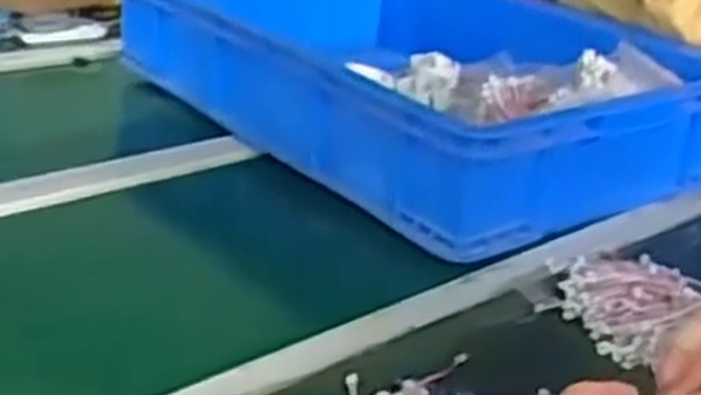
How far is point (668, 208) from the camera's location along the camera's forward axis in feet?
3.282

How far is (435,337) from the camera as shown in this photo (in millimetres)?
759

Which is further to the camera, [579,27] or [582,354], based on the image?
[579,27]

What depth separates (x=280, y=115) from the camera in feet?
3.388

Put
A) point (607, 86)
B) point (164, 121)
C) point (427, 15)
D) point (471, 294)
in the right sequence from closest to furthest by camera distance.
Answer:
point (471, 294) → point (607, 86) → point (164, 121) → point (427, 15)

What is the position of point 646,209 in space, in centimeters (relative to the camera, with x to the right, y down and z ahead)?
(27.6, 1.2, 99.9)

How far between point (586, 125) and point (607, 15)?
1.257ft

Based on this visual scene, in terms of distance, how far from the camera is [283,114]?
1.029m

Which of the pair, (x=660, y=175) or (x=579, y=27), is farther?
(x=579, y=27)

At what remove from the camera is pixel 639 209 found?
3.304 feet

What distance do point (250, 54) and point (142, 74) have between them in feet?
0.682

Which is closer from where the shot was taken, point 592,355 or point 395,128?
point 592,355

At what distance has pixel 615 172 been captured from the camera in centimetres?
97.4

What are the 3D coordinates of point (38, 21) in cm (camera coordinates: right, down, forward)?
(-39.6, -22.4, 137.2)

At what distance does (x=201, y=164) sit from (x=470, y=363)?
437 mm

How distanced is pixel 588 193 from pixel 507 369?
269 mm

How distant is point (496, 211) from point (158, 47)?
0.480 meters

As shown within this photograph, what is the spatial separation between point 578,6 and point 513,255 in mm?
509

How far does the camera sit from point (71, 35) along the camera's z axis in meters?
1.342

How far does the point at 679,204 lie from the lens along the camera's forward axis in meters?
1.005

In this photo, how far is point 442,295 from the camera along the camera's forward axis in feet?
2.709

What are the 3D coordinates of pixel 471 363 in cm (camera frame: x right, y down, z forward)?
(8.4, 11.5, 74.2)

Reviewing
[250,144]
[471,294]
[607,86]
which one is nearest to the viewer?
[471,294]
